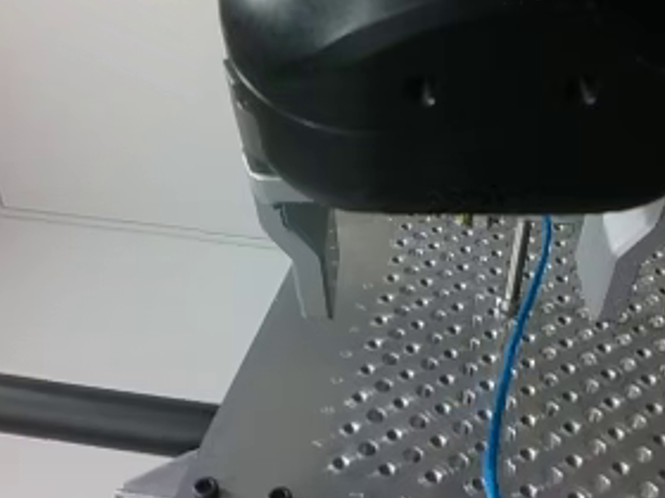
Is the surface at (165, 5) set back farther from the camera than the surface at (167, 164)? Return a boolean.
False

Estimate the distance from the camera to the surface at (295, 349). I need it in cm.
37 cm

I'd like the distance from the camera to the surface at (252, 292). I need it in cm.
153 cm

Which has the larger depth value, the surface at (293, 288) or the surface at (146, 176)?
The surface at (146, 176)

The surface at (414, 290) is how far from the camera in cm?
41 cm

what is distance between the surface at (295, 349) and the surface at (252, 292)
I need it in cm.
117 cm

